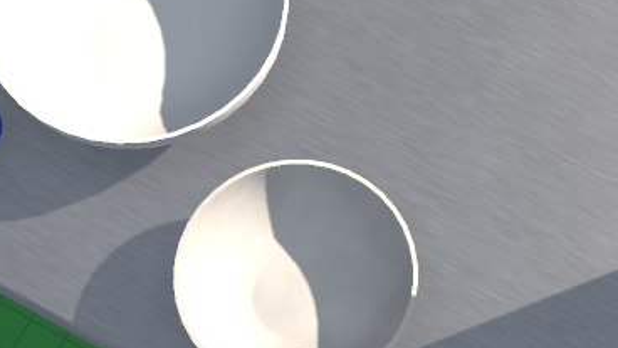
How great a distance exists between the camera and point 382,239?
886 millimetres

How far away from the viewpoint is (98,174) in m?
0.93

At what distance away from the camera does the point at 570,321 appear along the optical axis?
2.907ft

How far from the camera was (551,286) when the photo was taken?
2.935ft

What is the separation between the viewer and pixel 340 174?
87.7cm

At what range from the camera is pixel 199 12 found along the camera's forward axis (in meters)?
0.97

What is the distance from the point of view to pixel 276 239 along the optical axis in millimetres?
907

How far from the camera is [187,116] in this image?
931mm

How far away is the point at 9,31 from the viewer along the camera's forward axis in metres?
0.94
